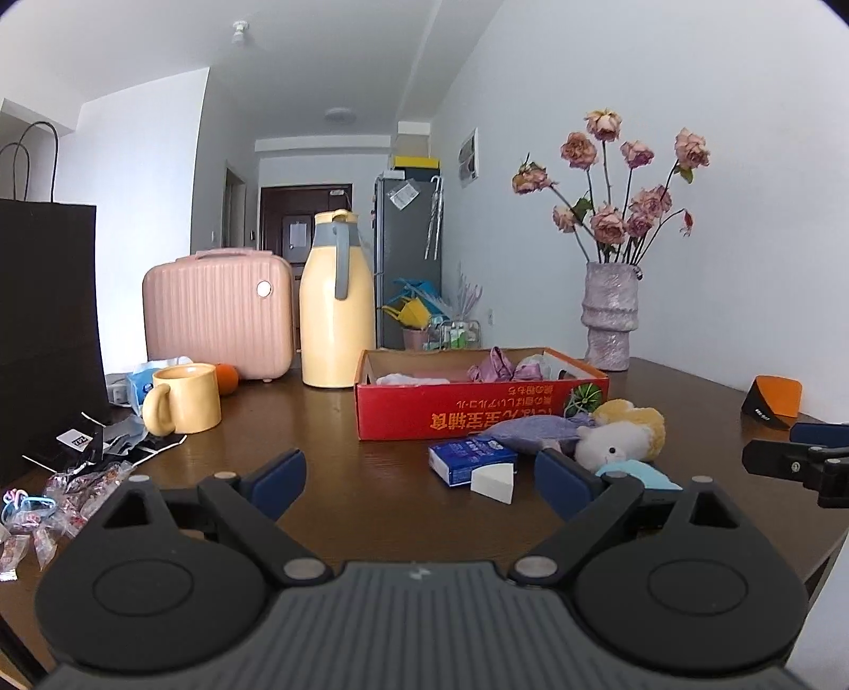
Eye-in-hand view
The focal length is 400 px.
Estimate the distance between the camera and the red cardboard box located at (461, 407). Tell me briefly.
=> It's roughly 47.0 cm from the lens.
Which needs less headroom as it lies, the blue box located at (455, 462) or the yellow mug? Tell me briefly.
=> The blue box is less tall.
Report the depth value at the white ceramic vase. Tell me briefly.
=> It's 79.3 cm away.
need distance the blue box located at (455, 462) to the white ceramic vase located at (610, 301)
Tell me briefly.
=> Close to 61.4 cm.
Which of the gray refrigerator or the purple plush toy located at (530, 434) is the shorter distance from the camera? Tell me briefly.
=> The purple plush toy is closest.
